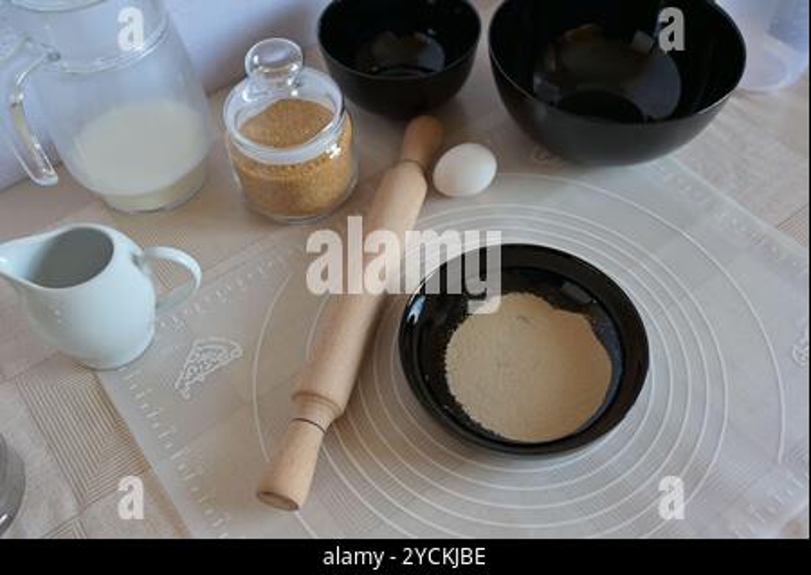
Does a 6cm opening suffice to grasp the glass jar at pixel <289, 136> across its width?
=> no
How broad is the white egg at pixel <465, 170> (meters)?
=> It measures about 0.042m.
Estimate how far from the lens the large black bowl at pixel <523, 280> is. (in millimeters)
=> Looks like 897mm.
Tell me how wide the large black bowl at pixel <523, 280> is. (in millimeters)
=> 186mm, roughly.
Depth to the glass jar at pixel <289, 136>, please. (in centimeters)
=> It's 93.8cm away.
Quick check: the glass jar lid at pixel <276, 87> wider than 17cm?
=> no
